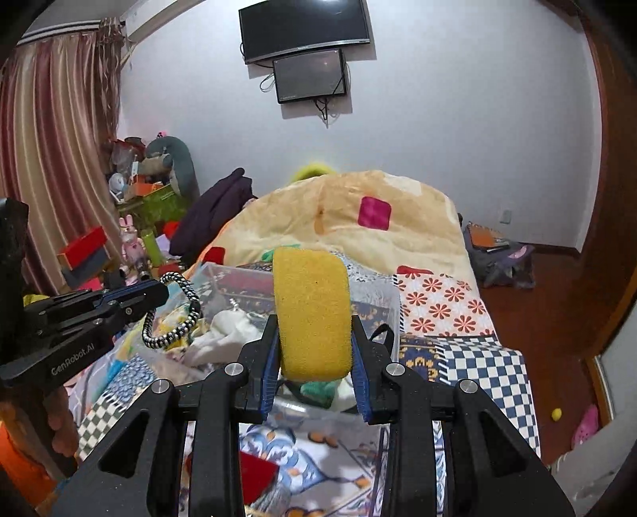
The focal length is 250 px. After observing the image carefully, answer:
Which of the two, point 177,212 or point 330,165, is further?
point 177,212

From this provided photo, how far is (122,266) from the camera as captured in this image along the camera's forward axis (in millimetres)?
962

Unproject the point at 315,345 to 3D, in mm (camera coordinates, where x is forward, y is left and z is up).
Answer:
(97, -2, -34)

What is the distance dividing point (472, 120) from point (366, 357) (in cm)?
154.4

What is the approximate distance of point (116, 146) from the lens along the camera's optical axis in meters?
1.36

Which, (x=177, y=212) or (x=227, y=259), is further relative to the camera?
(x=177, y=212)

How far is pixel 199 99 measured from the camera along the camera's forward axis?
4.244ft

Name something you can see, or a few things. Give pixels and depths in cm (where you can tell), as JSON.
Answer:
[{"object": "yellow sponge", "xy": [312, 314], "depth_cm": 10.3}, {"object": "red pouch", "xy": [254, 473]}, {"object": "white cloth", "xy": [227, 330]}]

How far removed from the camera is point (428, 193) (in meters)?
0.66

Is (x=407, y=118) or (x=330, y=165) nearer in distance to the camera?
(x=407, y=118)

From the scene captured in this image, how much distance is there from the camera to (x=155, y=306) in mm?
154

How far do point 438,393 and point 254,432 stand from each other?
206 millimetres

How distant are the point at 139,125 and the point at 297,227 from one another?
193.8cm

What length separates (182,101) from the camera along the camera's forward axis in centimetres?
131.3

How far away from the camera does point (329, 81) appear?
104.8 centimetres

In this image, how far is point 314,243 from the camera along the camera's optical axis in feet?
1.84

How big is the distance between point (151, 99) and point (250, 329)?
6.942 ft

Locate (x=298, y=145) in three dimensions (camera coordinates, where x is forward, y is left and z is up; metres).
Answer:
(1.377, 0.078, 0.719)
